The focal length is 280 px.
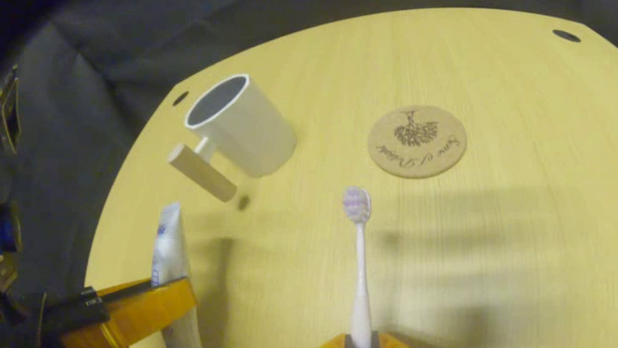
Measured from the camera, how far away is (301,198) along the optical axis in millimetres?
233

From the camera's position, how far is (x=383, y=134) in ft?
0.77

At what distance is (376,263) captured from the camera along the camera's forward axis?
170 millimetres

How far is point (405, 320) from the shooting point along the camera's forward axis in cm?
13.7

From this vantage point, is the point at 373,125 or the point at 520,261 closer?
the point at 520,261

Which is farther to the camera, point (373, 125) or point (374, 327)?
point (373, 125)

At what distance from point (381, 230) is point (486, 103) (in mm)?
180

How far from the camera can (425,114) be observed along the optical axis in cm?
23.2

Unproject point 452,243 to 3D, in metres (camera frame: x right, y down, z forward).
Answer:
(0.095, 0.050, 0.155)

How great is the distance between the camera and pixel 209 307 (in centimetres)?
20.7

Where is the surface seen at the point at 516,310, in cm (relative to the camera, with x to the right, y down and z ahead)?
(12.6, 9.0, 10.8)

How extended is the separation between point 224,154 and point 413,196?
6.65 inches

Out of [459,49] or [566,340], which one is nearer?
[566,340]

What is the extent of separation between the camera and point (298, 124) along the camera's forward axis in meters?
0.30

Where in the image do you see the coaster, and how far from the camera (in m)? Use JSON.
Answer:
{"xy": [417, 141], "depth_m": 0.217}

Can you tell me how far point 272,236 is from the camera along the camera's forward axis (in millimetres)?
222

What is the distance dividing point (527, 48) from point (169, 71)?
2.992 ft
